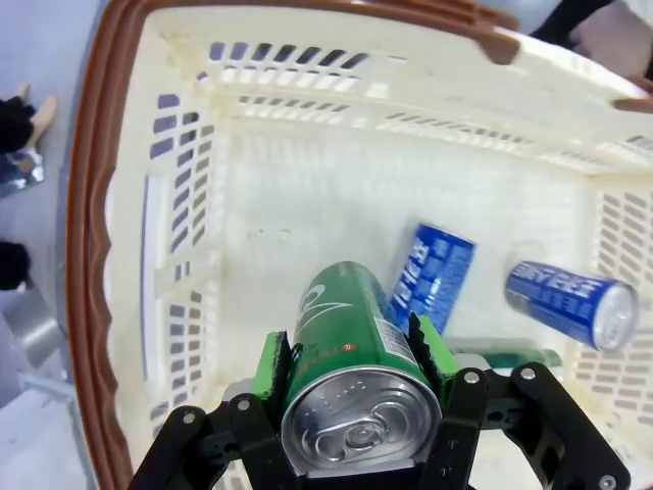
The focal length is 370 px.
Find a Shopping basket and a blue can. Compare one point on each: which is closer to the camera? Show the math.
Shopping basket: at (263, 143), depth ≈ 30.3 cm
Blue can: at (430, 285), depth ≈ 26.9 cm
Depths: 26.9 < 30.3
Closer: blue can
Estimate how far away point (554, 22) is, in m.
0.305
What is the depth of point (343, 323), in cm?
12.7
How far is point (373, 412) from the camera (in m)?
0.099
